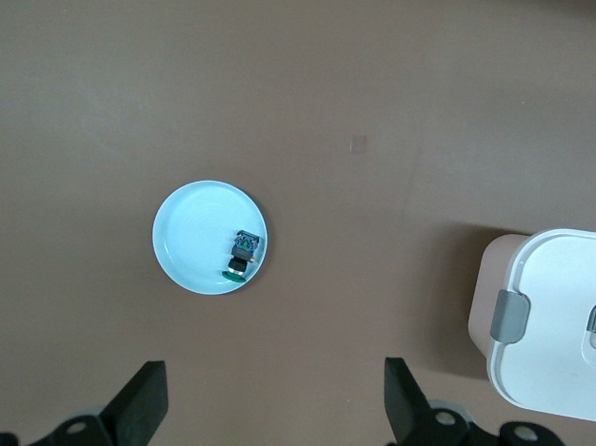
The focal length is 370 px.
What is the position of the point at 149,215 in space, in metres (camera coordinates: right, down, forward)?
(-0.243, -0.012, 0.607)

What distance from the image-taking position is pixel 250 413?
63.9 cm

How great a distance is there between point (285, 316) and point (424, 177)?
321 millimetres

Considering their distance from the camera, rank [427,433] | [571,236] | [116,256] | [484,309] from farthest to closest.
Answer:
[116,256] → [484,309] → [571,236] → [427,433]

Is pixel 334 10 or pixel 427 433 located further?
pixel 334 10

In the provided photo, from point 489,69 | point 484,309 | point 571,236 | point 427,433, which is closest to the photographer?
point 427,433

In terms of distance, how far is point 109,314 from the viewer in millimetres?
628

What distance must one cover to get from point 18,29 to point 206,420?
71.0cm

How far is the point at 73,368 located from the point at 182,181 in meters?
0.384

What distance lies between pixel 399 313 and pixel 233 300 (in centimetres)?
27.7

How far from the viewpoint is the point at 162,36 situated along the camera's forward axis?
57.5cm

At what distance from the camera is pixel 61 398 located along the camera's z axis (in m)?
0.648

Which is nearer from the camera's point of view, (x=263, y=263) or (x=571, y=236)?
(x=571, y=236)

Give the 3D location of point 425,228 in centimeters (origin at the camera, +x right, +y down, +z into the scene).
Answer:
(20.6, 0.9, 59.5)

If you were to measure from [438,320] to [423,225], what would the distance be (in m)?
0.163

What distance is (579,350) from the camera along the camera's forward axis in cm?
45.5

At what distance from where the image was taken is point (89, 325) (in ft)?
2.070

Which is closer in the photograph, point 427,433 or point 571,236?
point 427,433

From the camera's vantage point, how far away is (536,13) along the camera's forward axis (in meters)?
0.554

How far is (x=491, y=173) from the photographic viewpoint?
582mm

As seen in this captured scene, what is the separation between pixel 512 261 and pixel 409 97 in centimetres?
28.8

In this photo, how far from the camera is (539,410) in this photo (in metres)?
0.469

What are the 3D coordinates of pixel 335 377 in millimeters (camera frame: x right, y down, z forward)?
(64, 264, 627)
